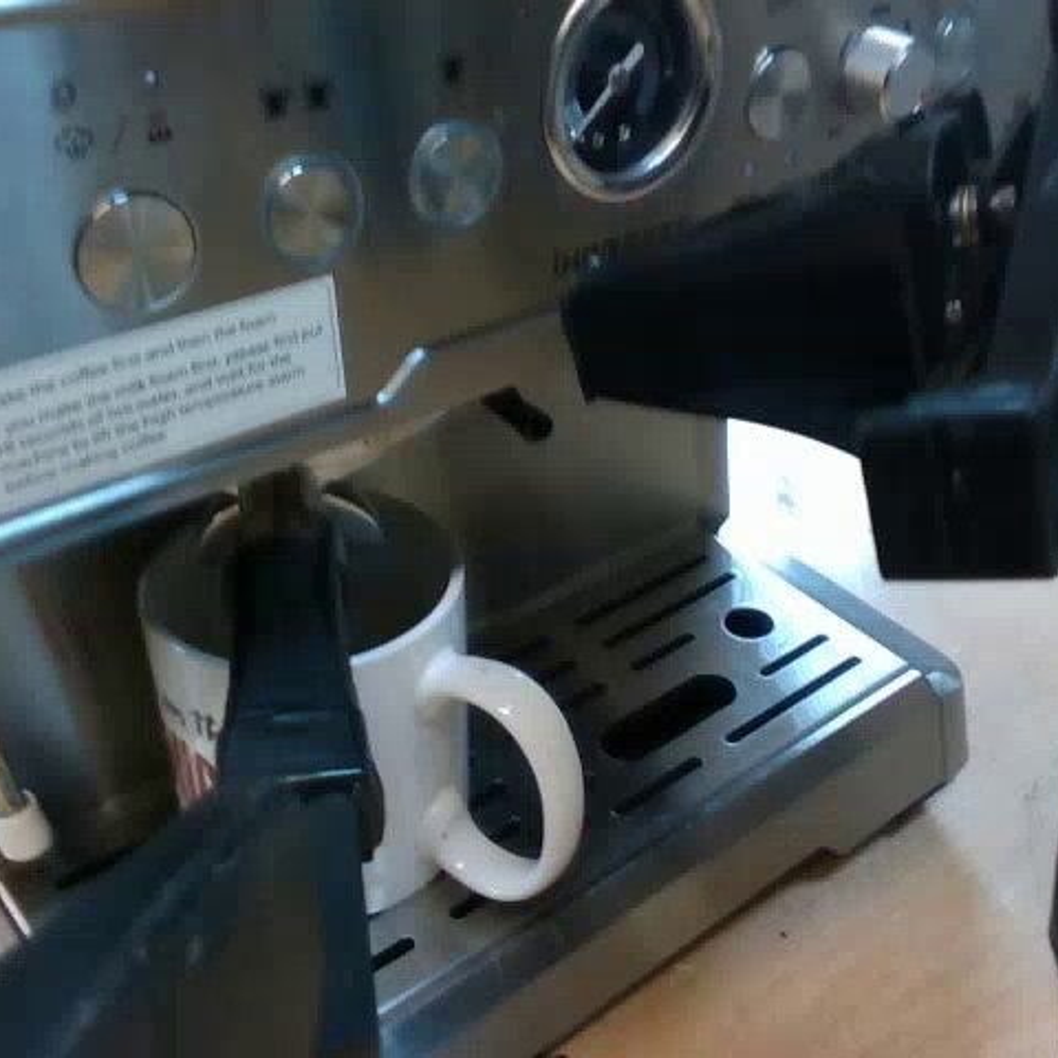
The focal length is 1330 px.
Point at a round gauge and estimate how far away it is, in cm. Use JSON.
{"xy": [633, 60], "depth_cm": 26.3}
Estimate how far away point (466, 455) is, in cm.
42.9
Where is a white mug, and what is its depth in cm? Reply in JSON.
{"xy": [413, 671], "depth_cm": 33.2}
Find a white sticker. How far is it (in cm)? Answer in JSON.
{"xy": [36, 430], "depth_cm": 21.1}
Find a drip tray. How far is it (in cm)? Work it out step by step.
Position in the image: (754, 717)
Endpoints: (516, 628), (711, 924)
Apparent size = √((711 - 516)² + (924 - 628)²) = 354 px
True size ≈ 12.6 cm
Distance from the camera = focal length · true size / apparent size = 1330 · 12.6 / 354 = 47.3 cm
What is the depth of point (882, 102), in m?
0.307
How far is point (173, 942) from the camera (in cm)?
8.8
